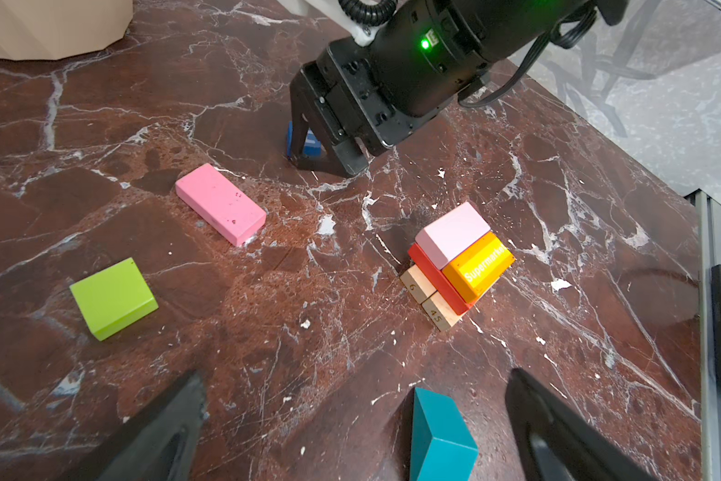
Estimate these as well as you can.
Rejecting the object shown lower in the frame, which of the green cube at x=114, y=296 or the blue cube at x=442, y=445 would be chosen? the green cube
To bring the blue cube at x=442, y=445 into the middle of the view after focusing on the green cube at x=114, y=296, should I tell the operator to pan right or left? right
If the goal is to get the orange block at x=475, y=269 farther from the photo's vertical midline, should I tap its right or left side? left
Which direction should a lid resting on the pink block at x=206, y=189 be shifted in the image to cover the orange block at x=475, y=269 instead, right or left? right
Passing an item from the spot of the blue cube at x=442, y=445 to the spot of the pink block at x=206, y=189, which image direction does it move: right or left? left
